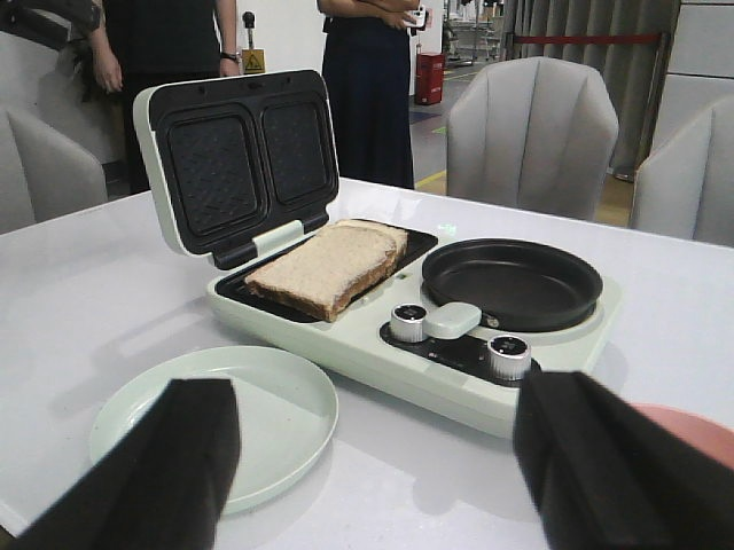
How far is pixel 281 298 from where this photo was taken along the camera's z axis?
1.683ft

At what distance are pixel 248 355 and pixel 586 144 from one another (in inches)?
54.65

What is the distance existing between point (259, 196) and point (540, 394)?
0.56 metres

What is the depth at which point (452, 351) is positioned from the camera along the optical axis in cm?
44.3

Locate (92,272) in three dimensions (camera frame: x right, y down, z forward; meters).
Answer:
(-0.346, 0.013, 0.725)

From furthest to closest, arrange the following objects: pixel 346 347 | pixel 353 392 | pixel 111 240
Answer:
pixel 111 240 → pixel 353 392 → pixel 346 347

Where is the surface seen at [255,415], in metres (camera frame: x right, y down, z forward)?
(-0.088, 0.124, 0.457)

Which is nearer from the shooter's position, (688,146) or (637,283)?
(637,283)

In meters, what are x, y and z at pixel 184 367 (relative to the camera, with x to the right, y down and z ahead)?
(-0.159, 0.093, 0.501)

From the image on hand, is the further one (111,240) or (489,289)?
(111,240)

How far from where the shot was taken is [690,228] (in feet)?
3.86

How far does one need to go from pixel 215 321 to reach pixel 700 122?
1056 millimetres

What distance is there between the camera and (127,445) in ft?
0.28

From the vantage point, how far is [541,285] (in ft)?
1.82

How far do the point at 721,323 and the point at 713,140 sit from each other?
71.3 centimetres

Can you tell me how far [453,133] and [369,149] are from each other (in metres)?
0.77

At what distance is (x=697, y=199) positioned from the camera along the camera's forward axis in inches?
45.87

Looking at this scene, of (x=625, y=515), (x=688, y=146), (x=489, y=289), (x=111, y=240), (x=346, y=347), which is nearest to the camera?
(x=625, y=515)

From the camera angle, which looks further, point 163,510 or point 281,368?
point 281,368

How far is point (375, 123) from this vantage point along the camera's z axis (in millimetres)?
2386

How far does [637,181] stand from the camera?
1.17 meters

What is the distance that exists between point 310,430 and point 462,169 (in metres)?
1.42

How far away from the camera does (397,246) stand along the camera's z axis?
59.5 centimetres
